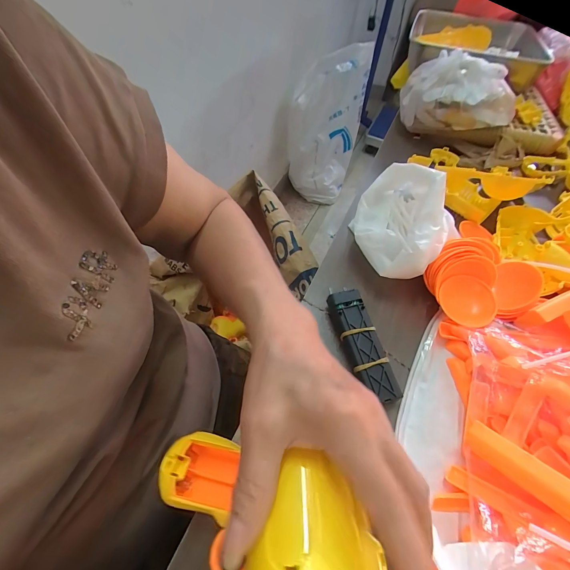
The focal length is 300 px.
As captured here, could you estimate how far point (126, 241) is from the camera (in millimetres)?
199

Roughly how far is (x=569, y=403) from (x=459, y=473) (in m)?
0.097

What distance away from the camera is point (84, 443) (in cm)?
17.9

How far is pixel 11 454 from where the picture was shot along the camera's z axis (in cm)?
14.7

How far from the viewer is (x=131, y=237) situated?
20.1 cm

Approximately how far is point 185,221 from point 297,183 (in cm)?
120.9

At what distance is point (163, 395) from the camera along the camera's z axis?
0.887ft

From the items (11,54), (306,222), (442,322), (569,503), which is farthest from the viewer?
(306,222)

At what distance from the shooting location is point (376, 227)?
33.2cm

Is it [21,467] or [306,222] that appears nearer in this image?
[21,467]

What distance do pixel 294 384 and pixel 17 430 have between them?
0.140m

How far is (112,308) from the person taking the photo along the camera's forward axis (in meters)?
0.192

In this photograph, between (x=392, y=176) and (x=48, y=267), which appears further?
(x=392, y=176)

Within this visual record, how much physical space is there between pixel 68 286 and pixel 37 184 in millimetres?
55

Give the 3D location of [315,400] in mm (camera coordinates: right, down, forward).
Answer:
(15, 58, 150)

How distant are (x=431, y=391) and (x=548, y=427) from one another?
0.085 metres

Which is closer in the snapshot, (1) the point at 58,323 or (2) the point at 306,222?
(1) the point at 58,323

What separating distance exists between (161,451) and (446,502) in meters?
0.233

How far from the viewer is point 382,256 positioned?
0.317 metres

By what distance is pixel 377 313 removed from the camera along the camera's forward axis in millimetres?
323

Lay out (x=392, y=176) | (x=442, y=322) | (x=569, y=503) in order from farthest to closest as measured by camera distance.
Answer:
(x=392, y=176)
(x=442, y=322)
(x=569, y=503)

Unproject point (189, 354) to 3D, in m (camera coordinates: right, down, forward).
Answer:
(-0.106, 0.077, 0.334)

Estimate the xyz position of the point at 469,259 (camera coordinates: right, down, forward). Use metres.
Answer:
(0.183, -0.025, 0.299)
